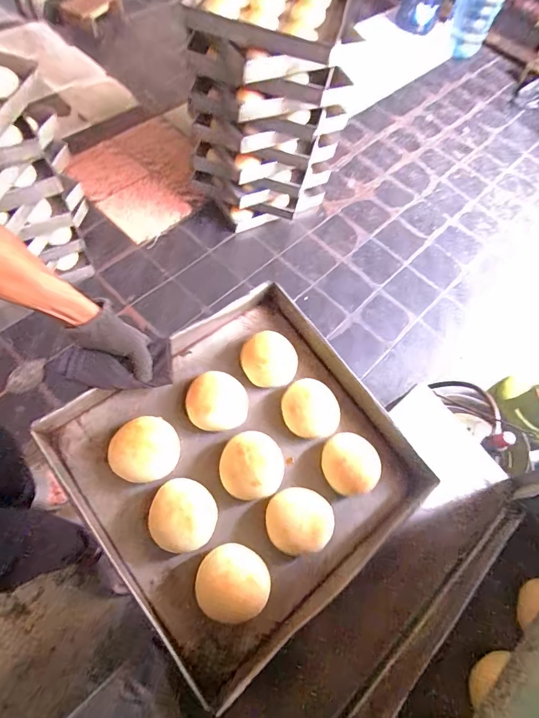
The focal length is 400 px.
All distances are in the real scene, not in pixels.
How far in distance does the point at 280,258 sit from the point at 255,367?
1.147 m

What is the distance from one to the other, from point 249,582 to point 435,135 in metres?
2.514

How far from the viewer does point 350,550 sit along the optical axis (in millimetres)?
642

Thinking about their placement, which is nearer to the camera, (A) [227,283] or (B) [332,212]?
(A) [227,283]

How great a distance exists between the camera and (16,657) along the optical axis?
105.3cm

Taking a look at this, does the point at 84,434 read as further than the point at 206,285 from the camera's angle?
No

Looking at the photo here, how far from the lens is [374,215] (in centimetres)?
192.0

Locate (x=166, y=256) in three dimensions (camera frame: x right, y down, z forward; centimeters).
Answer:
(-44.0, -43.7, 171.4)

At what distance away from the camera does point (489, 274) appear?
6.041 ft

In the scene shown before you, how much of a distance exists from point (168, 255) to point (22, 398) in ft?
2.603

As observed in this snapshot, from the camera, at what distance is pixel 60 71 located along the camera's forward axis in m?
2.166

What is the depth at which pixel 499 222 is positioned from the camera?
2002mm

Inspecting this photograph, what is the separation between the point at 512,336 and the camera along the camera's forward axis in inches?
73.38

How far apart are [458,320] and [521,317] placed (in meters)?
0.368

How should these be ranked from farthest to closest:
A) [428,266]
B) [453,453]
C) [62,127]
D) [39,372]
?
[62,127]
[428,266]
[39,372]
[453,453]

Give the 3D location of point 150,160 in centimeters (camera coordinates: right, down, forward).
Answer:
(-58.5, -97.2, 196.8)

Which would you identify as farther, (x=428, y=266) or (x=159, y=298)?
(x=428, y=266)

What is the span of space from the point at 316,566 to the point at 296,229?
147.2 cm

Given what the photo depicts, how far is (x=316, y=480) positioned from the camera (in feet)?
2.216

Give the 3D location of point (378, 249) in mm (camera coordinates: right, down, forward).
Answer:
(505, -505, 1855)

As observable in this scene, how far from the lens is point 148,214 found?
180.2 cm

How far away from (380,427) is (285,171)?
49.15 inches

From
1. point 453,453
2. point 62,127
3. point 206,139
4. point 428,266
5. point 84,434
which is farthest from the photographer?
point 62,127
